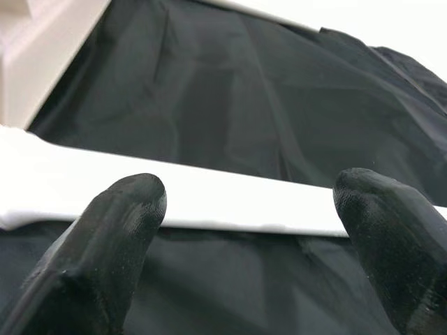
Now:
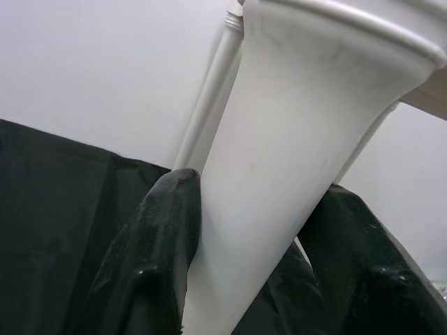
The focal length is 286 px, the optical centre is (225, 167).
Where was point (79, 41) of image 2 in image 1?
out of view
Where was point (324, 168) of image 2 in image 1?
out of view
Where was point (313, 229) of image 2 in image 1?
on the gripper
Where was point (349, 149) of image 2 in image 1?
out of view
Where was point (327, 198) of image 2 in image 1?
on the gripper
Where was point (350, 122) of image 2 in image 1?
out of view
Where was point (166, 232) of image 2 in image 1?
on the gripper
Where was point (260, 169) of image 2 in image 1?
out of view
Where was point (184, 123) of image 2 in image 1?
out of view
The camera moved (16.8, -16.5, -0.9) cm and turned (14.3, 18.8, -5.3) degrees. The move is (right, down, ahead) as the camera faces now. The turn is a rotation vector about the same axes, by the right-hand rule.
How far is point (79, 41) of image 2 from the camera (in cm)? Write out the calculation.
In image 1: out of view, so can't triangulate
Depth by eye ≈ 48.9 cm
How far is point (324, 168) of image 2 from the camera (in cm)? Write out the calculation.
In image 1: out of view, so can't triangulate
Depth by eye ≈ 6.9 cm
